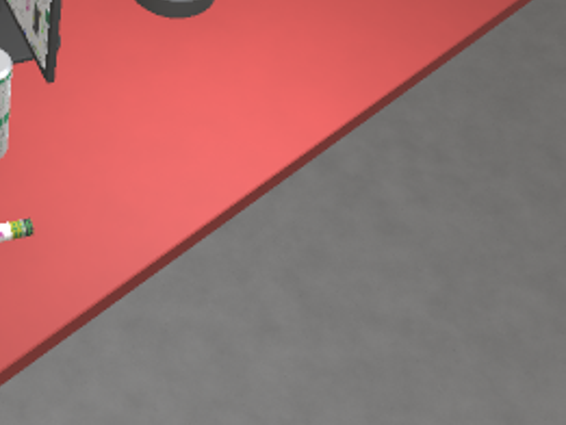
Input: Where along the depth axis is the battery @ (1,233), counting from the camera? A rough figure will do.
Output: ~1.3 m.
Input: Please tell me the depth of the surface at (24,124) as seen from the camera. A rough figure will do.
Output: ~1.4 m.
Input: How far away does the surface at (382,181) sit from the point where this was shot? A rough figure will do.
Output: ~2.5 m.
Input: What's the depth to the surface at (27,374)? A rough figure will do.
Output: ~2.1 m.
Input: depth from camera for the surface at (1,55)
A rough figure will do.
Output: ~1.3 m.
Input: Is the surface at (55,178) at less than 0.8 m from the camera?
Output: No.
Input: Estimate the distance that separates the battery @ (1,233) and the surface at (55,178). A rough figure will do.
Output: ~0.1 m.
